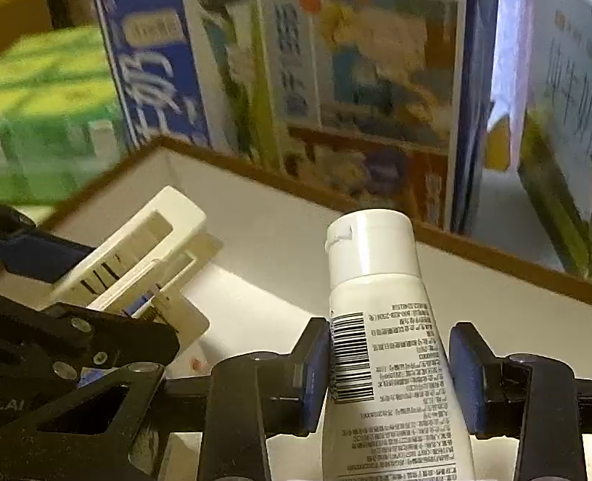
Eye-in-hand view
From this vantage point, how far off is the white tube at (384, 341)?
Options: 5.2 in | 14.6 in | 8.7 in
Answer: 5.2 in
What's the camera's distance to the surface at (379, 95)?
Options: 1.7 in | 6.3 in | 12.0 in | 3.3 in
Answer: 12.0 in
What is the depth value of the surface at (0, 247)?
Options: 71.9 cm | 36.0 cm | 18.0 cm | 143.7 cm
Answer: 18.0 cm
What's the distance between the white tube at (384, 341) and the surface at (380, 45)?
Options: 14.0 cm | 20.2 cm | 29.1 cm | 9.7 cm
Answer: 20.2 cm
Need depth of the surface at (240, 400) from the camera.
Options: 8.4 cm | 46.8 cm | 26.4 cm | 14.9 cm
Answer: 8.4 cm
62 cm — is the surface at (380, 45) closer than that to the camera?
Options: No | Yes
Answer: Yes
